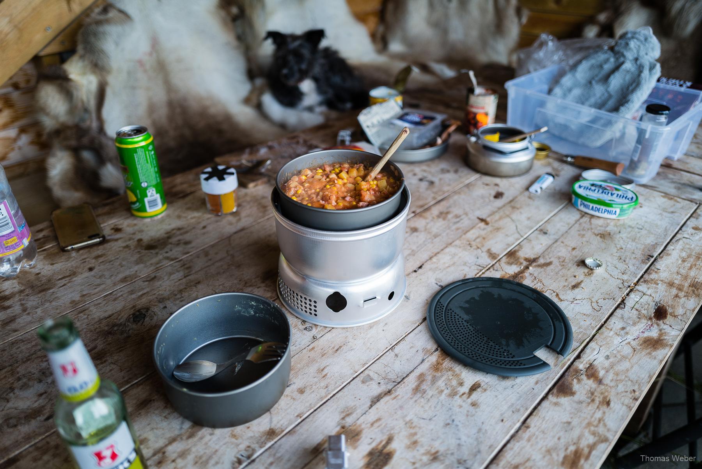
Prompt: How far does the camera sit from the gray camping pot at [215, 330]? Use a full sentence.
Response: The gray camping pot at [215, 330] has a depth from the camera of 74.1 cm.

Prompt: is the gray camping pot at [215, 330] thinner than 40 cm across
Response: Yes

Prompt: Which has the larger distance to the camera, the green soda can or the black perforated pot lid? Use a full sentence.
Response: Between the green soda can and the black perforated pot lid, the one lying at greater depth is the green soda can.

Prompt: How wide does the hand have to open to take the green soda can? Tell me briefly.
Response: In reality, the green soda can is 6.0 cm wide.

Prompt: From where this photo was taken, how far away is the metal fork? Use a full sentence.
Response: Looking through the camera, the metal fork is about 69.3 cm away.

